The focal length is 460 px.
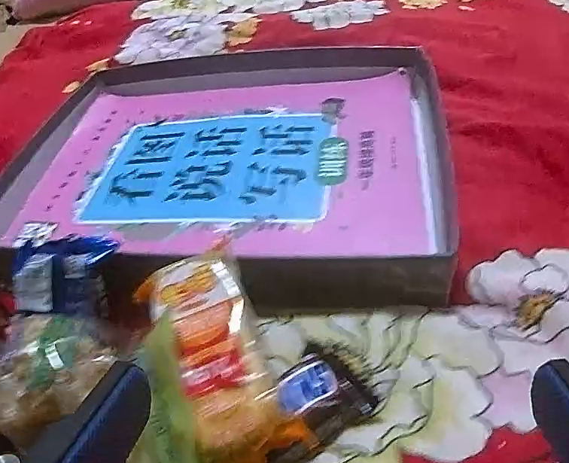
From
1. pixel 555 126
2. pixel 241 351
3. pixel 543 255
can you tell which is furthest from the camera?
pixel 555 126

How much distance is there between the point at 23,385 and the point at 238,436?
0.094 m

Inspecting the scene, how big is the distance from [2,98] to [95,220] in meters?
0.325

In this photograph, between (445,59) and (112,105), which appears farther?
(112,105)

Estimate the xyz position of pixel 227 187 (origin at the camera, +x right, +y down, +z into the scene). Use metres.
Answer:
(-0.036, -0.028, 0.290)

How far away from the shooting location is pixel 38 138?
33.5cm

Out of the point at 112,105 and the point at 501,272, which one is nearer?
the point at 501,272

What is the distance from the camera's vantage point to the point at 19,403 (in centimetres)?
15.8

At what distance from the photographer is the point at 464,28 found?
39.5cm

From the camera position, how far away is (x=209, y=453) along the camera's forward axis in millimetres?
134

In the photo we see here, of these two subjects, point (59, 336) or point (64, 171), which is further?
point (64, 171)

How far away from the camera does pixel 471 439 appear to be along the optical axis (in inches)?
5.98

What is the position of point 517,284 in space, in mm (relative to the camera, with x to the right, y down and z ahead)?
(108, 25, 195)

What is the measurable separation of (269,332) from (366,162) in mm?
135

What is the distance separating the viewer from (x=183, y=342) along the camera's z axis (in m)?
0.157

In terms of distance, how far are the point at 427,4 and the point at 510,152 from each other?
0.964ft

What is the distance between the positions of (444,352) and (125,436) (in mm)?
137

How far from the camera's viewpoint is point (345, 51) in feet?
1.173

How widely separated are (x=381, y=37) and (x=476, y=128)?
0.542 ft

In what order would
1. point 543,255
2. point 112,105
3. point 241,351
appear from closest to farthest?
point 241,351
point 543,255
point 112,105

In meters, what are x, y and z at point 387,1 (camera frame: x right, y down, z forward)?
(0.114, -0.268, 0.482)

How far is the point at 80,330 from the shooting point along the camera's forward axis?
180mm

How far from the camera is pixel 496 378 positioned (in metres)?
0.168
